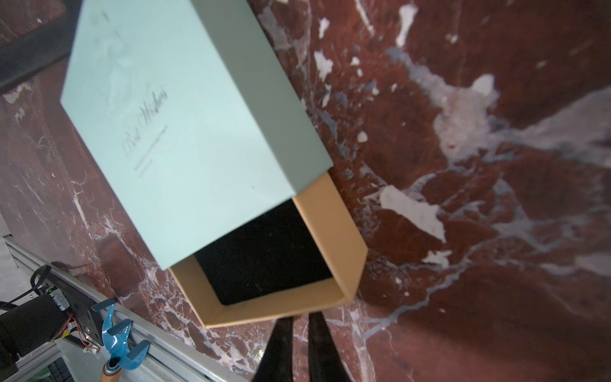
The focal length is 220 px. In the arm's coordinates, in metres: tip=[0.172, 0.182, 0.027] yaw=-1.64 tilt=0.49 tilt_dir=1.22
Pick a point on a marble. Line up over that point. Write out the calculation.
Marble: pixel (455, 97)
Going straight down, the gripper lands at: (318, 283)
Offset right in the picture ≈ 0.042 m
Offset up in the picture ≈ 0.083 m
Picture right, in the arm's axes = (cos(yaw), sin(yaw)) = (cos(-1.64), sin(-1.64)) = (-0.069, -0.998)
Picture up, in the arm's axes = (-sin(yaw), cos(yaw)) = (0.998, -0.069)
Move = offset right × picture right + offset up × picture up = 0.042 × (-0.069, -0.998) + 0.083 × (0.998, -0.069) = (0.080, -0.048) m
Goal = tip + move = (0.172, 0.182) + (0.080, -0.048) = (0.252, 0.134) m
Length of the move = √(0.080² + (-0.048)²) = 0.093 m
Already lined up (within 0.02 m)? 0.093 ≥ 0.02, so no
